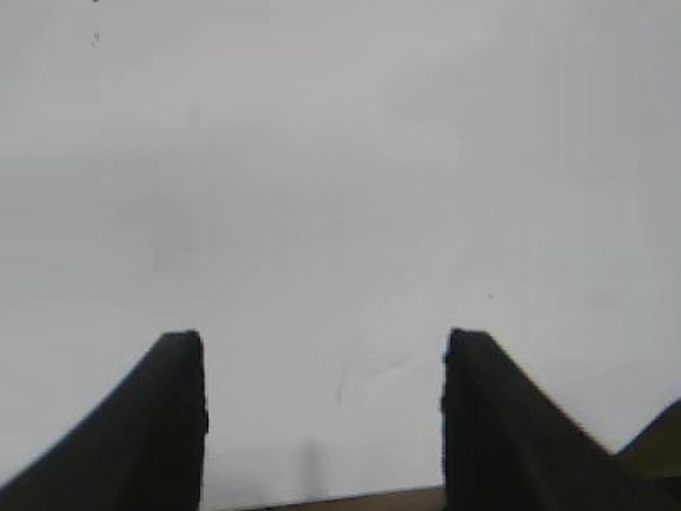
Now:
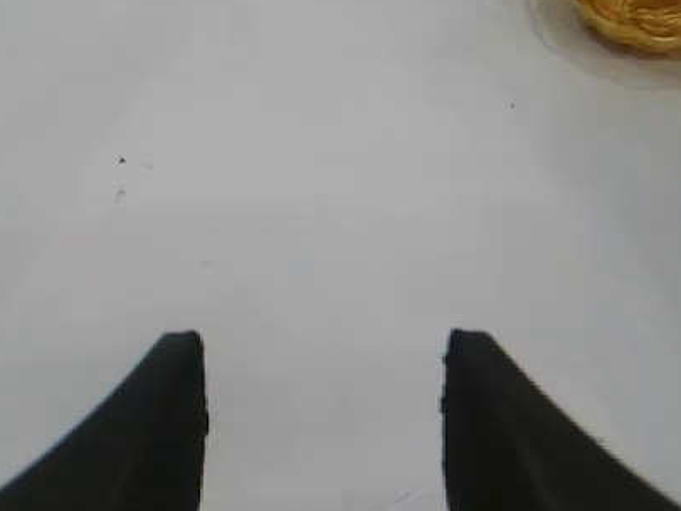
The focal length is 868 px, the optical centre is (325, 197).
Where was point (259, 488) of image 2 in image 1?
[257, 351]
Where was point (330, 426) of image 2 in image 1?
[328, 289]
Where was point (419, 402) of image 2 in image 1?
[420, 266]
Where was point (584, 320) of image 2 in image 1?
[595, 181]
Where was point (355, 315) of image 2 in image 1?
[356, 173]
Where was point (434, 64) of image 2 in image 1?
out of view
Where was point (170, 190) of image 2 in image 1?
[157, 31]
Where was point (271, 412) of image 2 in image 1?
[268, 275]
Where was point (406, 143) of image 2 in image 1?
out of view
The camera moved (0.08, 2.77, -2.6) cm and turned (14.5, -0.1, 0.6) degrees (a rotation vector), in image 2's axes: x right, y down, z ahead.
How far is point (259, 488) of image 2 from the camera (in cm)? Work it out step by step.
Match in image 1: (257, 351)
Lens distortion: small
Corrected for the turn = (257, 351) rotated by (-14.5, 0.1, -0.6) degrees = (256, 594)
Parallax in y = 594 - 488 = 106 px
Pixels from centre = 594 - 197 = 397 px
Depth = (focal length · move down - pixels from centre · move ahead) / parallax = (868 · 2.77 - 397 · (-2.6)) / 106 = (2404.36 - (-1032.2)) / 106 = 3436.56 / 106 = 32.4 cm
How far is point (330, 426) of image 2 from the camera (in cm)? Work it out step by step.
Match in image 1: (328, 289)
Lens distortion: small
Corrected for the turn = (328, 289) rotated by (-14.5, 0.1, -0.6) degrees = (332, 522)
Parallax in y = 522 - 426 = 96 px
Pixels from centre = 522 - 197 = 325 px
Depth = (focal length · move down - pixels from centre · move ahead) / parallax = (868 · 2.77 - 325 · (-2.6)) / 96 = (2404.36 - (-845)) / 96 = 3249.36 / 96 = 33.8 cm
